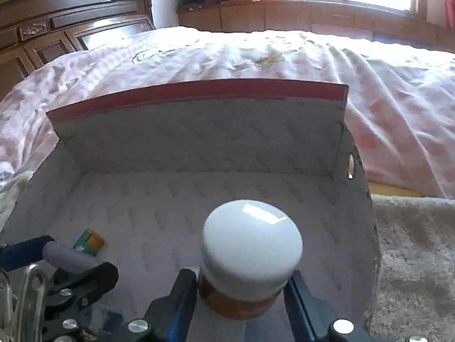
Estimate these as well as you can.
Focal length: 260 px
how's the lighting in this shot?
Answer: daylight from behind, with the box interior in shade
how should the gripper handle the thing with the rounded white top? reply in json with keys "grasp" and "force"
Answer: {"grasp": "close the fingers evenly on both sides", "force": "gentle but firm enough not to slip"}
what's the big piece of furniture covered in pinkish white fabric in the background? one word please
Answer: bed
is the capped bottle at <249, 255> thinner than 5 cm across
Answer yes or no.
Answer: yes
The capped bottle at <249, 255> — real length? (Unit: cm)
Answer: around 5.1 cm
